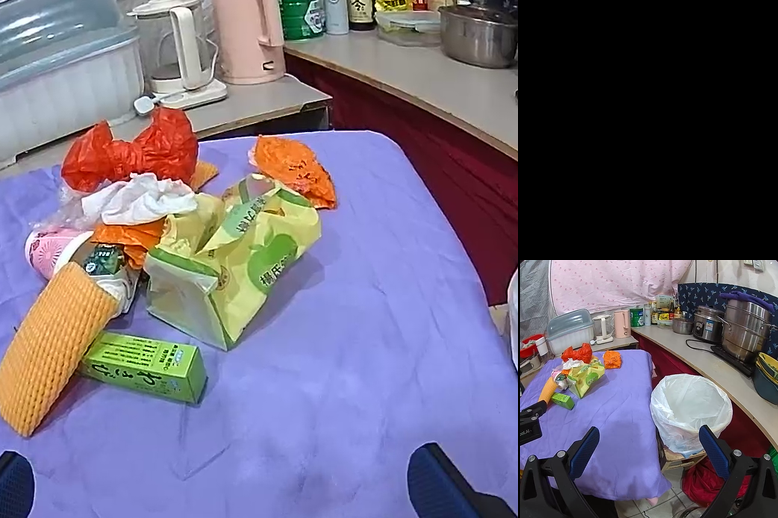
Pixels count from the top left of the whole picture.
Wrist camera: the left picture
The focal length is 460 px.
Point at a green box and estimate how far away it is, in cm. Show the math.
Position in the image: (145, 365)
Edges: (138, 392), (152, 338)
Span in the image = √((152 - 138)² + (392 - 338)²) = 56 px
Actual span ≈ 4.3 cm
Distance from the camera = focal length · actual span / span in the image = 460 · 4.3 / 56 = 35.3 cm
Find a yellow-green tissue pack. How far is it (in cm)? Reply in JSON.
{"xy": [239, 271], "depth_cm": 36.9}
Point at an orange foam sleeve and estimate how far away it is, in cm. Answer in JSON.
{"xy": [48, 346], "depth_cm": 32.6}
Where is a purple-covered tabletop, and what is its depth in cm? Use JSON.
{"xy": [291, 429], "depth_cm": 32.2}
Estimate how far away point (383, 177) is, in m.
0.538
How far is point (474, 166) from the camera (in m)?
0.644
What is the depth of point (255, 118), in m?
0.793
